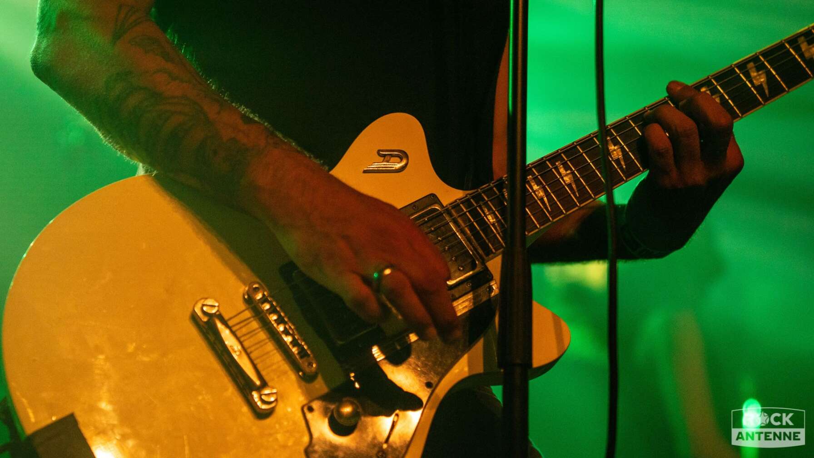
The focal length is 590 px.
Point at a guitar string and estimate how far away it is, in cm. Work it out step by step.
Position in the image: (544, 184)
Endpoints: (239, 323), (793, 58)
Size in pixels = √((793 - 239)² + (323 - 58)²) = 614 px
True size ≈ 46.0 cm
Depth = focal length · true size / size in pixels = 590 · 46.0 / 614 = 44.2 cm
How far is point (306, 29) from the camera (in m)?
0.481
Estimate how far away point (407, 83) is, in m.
0.495
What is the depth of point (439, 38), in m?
0.518
